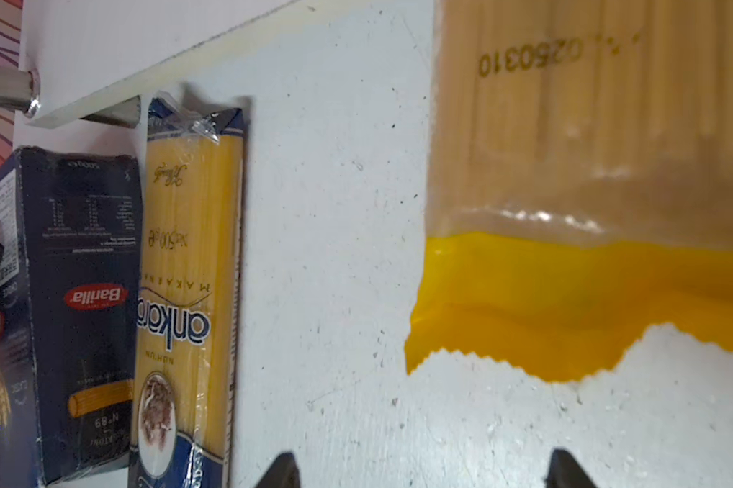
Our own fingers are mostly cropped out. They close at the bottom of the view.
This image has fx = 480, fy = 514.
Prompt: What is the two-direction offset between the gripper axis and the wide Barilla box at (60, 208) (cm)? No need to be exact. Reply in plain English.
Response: Shift 24 centimetres to the left and 6 centimetres down.

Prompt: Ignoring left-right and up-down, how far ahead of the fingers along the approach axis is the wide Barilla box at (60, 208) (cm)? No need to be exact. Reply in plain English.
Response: Around 22 centimetres forward.

